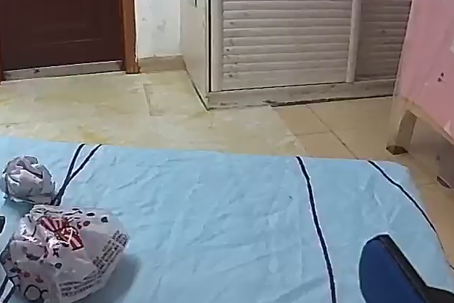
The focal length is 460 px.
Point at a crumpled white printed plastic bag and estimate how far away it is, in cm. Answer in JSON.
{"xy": [64, 254], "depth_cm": 20.1}
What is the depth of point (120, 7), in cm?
255.0
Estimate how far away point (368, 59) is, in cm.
223.4
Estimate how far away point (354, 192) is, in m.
0.28
